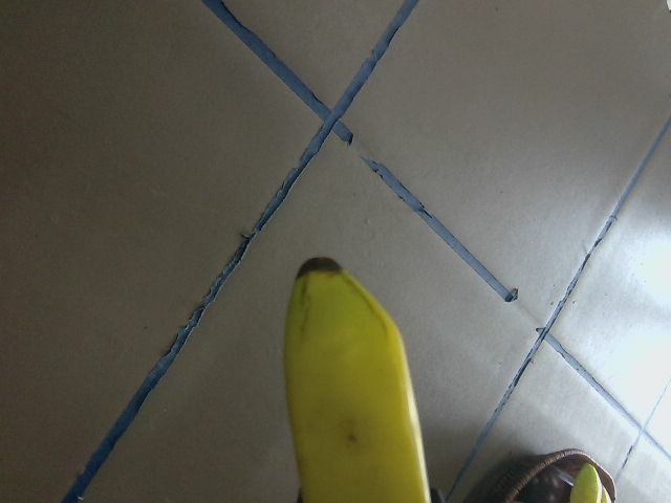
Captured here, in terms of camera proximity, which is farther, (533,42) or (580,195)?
(580,195)

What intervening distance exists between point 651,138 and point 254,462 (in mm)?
613

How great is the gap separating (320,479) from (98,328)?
25.2 centimetres

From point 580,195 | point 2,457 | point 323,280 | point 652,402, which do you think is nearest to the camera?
point 323,280

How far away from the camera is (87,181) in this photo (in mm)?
299

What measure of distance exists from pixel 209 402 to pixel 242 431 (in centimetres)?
4.3

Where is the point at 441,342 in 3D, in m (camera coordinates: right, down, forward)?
(0.109, 0.091, 0.502)

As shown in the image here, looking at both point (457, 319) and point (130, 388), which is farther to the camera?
point (457, 319)

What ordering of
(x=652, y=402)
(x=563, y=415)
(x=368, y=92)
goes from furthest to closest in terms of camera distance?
(x=652, y=402)
(x=563, y=415)
(x=368, y=92)

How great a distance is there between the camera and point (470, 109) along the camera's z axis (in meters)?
0.449

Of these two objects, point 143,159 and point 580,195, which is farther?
point 580,195

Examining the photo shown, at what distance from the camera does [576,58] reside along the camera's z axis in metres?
0.511

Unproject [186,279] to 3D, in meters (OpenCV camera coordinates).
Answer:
(-0.106, 0.018, 0.346)

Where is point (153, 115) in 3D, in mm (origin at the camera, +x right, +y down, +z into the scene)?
(-116, -88, 310)

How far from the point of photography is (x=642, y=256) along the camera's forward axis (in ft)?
2.235

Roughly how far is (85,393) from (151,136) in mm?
177

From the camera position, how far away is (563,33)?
1.612ft

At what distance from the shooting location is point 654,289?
724 millimetres

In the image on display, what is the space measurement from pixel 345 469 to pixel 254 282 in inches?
10.41

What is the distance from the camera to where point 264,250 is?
37.3 cm

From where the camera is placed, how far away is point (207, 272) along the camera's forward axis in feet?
1.157

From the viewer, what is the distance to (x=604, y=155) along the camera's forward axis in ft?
1.893

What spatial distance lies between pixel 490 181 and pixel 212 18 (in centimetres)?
30.0
